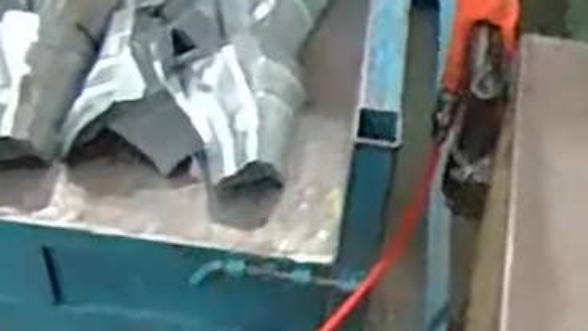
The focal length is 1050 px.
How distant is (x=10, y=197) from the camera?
1.281 m

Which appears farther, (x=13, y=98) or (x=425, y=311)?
(x=13, y=98)

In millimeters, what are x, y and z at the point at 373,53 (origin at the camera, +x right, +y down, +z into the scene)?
(72, -101, 947)

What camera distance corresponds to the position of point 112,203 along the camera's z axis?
128.4 centimetres

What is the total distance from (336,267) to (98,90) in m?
0.420

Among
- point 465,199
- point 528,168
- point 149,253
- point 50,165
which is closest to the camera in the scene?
point 528,168

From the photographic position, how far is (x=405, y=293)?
1.121 meters

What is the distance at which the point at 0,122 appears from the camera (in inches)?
49.13

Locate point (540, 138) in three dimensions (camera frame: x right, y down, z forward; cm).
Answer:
(18.6, -2.0, 78.9)

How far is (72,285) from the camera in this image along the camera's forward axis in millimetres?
1076

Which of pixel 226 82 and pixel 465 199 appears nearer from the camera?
pixel 465 199

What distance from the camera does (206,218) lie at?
4.193 ft

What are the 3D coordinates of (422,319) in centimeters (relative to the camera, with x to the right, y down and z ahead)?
(13.8, 16.4, 112.9)

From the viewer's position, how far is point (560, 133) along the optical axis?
2.575ft

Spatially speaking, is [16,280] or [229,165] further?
[229,165]

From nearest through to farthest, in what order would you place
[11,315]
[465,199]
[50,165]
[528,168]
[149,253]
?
[528,168]
[465,199]
[149,253]
[11,315]
[50,165]

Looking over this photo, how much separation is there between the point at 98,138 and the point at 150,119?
67 mm

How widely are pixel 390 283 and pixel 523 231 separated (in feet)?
1.204

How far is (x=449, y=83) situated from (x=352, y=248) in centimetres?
17.7

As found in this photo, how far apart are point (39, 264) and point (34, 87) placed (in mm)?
288

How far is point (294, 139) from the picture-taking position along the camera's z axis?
130.2 centimetres

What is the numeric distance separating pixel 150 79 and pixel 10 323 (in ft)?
1.078

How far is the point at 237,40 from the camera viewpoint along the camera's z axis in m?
1.367
